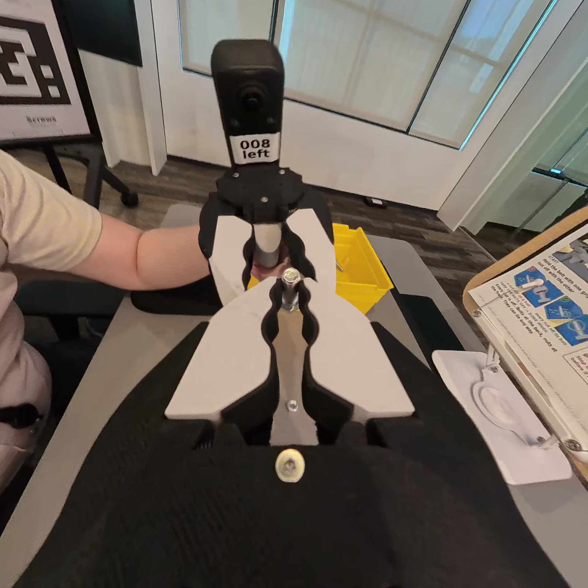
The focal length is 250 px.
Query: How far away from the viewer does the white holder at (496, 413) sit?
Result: Approx. 0.436 m.
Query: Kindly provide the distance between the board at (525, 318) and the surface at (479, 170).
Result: Approx. 3.325 m.
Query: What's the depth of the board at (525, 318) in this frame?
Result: Approx. 0.363 m.
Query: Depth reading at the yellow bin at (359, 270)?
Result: Approx. 0.584 m.
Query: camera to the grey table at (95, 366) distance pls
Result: Approx. 0.347 m.
